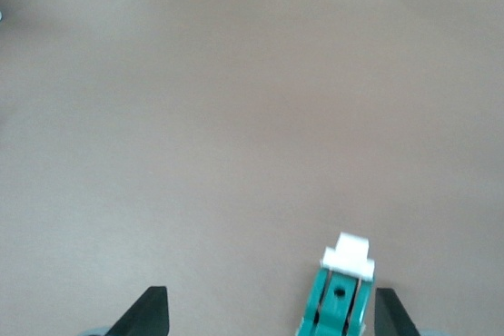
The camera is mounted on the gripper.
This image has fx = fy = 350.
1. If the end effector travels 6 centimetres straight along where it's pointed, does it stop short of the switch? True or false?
True
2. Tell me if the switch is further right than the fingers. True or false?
True
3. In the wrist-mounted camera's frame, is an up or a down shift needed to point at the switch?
Down
